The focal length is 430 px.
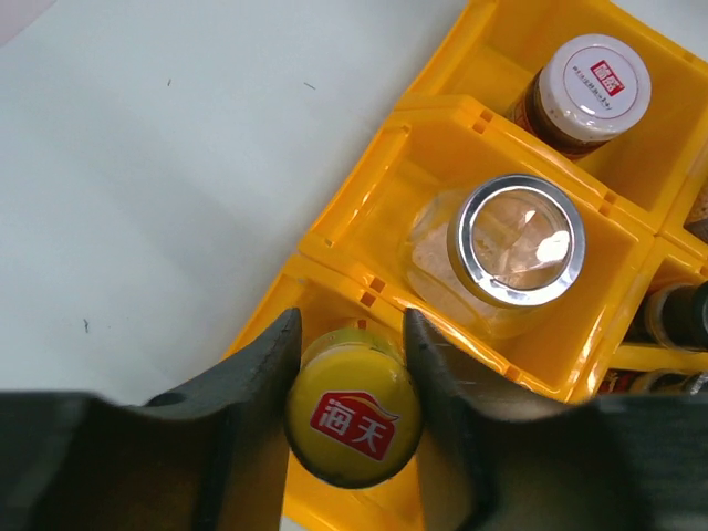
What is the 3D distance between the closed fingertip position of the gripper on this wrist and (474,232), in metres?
0.093

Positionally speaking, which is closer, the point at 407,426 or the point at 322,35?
the point at 407,426

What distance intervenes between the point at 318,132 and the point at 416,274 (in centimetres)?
15.1

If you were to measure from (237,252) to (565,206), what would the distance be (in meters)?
0.214

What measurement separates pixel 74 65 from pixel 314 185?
203 mm

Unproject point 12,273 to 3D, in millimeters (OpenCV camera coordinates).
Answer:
(-240, 10, 296)

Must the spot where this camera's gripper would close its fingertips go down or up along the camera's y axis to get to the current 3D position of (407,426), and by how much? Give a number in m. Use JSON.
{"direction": "down", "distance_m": 0.021}

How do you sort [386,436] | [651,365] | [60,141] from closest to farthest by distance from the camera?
1. [386,436]
2. [651,365]
3. [60,141]

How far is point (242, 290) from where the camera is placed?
30.6 cm

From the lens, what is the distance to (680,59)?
27.0cm

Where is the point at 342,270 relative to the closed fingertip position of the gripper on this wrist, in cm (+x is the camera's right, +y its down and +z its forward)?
(-0.7, -1.2, 8.7)

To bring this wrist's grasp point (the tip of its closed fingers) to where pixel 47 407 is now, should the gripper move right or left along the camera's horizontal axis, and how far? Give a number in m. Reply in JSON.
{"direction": "left", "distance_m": 0.023}

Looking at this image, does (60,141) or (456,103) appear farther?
(60,141)

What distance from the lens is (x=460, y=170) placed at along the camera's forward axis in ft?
0.944

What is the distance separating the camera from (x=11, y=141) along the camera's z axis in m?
0.312

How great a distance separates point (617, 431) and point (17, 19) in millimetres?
446

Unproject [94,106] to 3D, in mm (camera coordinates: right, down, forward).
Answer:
(-197, -114, 321)

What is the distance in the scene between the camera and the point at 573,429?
0.038m

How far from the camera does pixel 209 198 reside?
0.316 meters

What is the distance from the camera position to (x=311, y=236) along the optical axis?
27.4 centimetres

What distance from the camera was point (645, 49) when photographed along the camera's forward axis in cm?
27.4

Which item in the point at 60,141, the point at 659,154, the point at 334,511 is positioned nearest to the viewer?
the point at 334,511

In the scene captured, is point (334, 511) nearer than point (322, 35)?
Yes

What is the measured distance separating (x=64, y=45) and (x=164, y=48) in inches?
2.90

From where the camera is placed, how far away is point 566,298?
254 millimetres

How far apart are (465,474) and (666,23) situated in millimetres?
461

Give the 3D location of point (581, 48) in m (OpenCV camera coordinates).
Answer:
(0.126, -0.120, 0.245)
